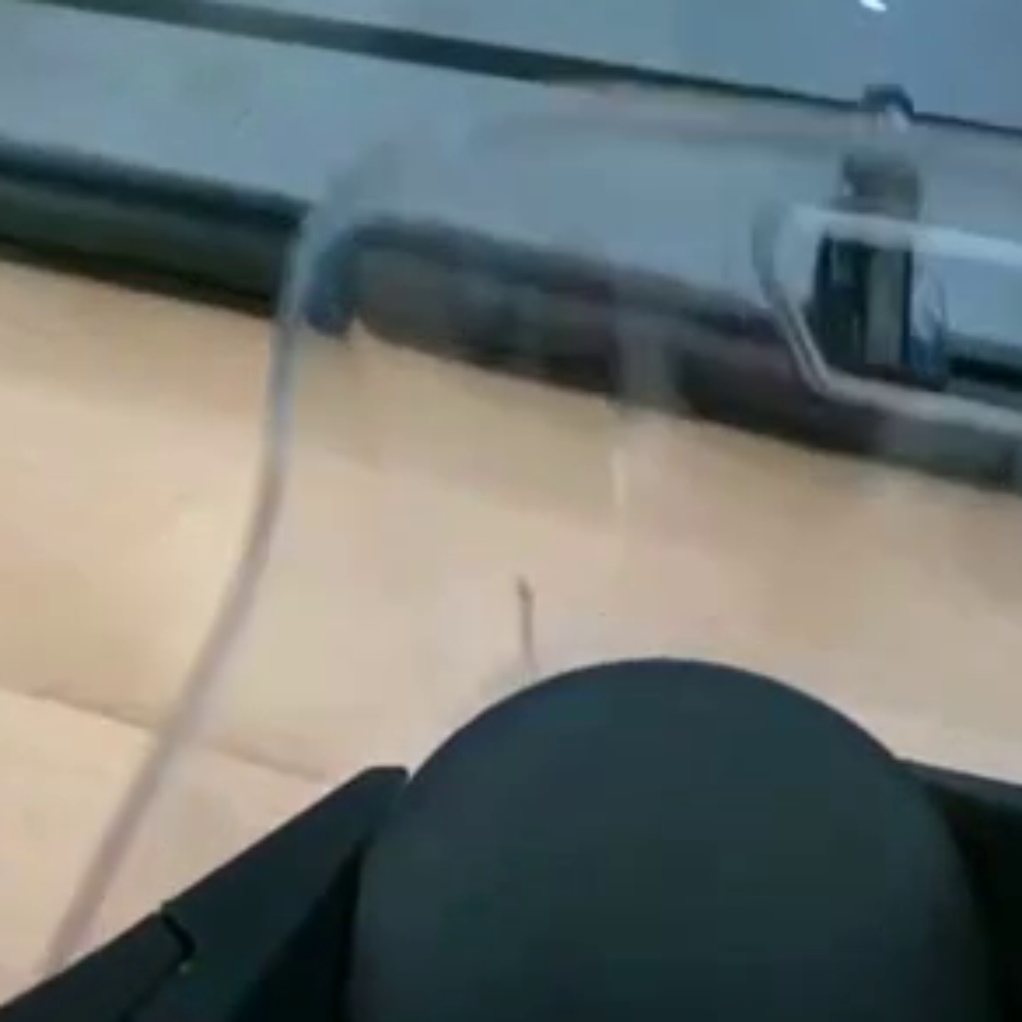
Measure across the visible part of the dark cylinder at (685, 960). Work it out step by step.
Physical size ≈ 4.5 cm
Opposite edges: (351, 960), (988, 960)
Apparent size = 988 − 351 = 637 px
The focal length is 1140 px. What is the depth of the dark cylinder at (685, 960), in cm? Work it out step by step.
Depth = focal length × physical size ÷ apparent size = 1140 × 4.5 ÷ 637 = 8.1 cm
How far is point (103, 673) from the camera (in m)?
0.21
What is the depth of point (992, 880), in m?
0.08
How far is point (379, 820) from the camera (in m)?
0.09
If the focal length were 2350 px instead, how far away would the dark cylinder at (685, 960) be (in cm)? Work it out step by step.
Depth = focal length × physical size ÷ apparent size = 2350 × 4.5 ÷ 637 = 16.6 cm
